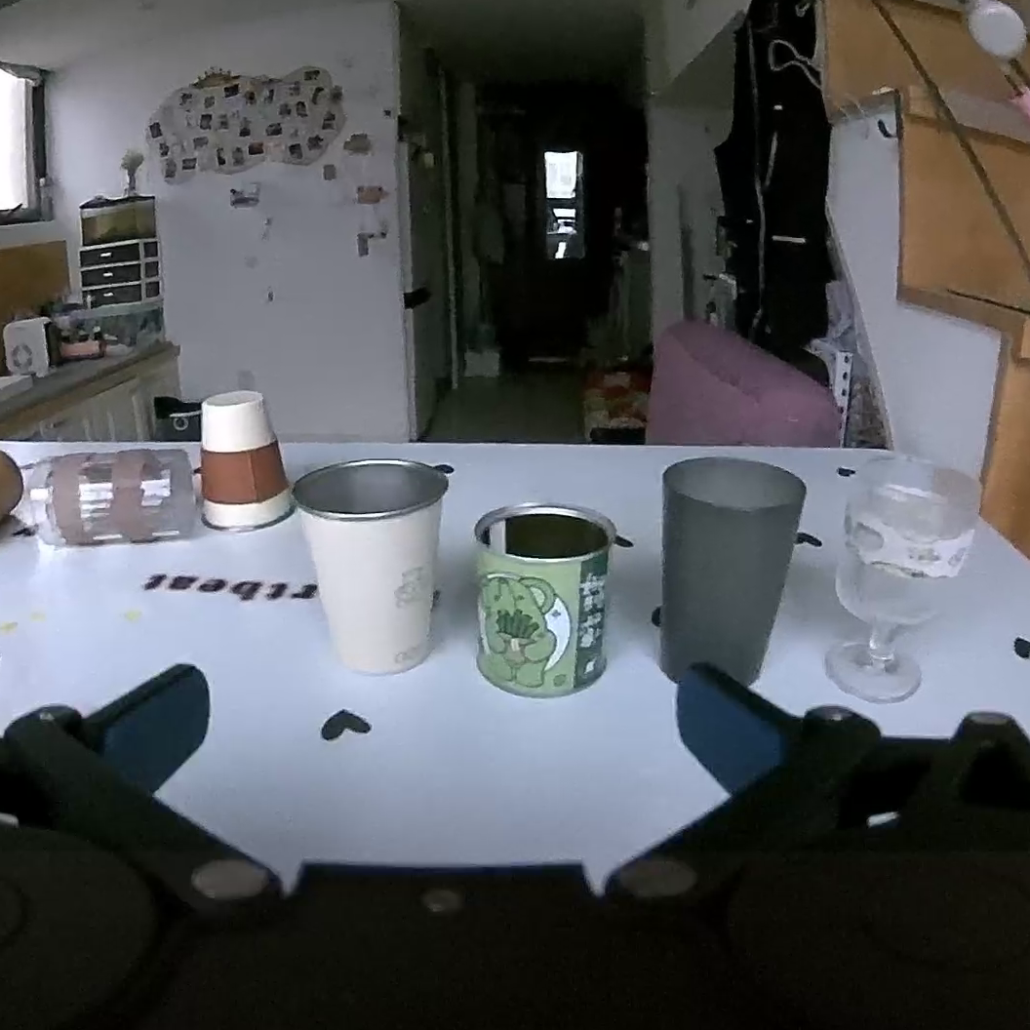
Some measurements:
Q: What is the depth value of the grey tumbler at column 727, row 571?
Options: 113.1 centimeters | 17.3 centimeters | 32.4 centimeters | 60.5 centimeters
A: 32.4 centimeters
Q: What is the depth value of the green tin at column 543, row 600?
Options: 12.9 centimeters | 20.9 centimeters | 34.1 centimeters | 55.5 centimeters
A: 34.1 centimeters
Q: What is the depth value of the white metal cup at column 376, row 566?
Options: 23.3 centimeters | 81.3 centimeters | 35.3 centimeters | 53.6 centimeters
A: 35.3 centimeters
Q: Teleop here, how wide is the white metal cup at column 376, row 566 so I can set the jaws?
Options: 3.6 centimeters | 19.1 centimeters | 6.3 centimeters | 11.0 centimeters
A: 6.3 centimeters
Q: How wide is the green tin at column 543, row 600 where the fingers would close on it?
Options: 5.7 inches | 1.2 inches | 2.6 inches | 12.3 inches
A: 2.6 inches
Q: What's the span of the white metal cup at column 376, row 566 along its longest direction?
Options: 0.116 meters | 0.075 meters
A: 0.116 meters
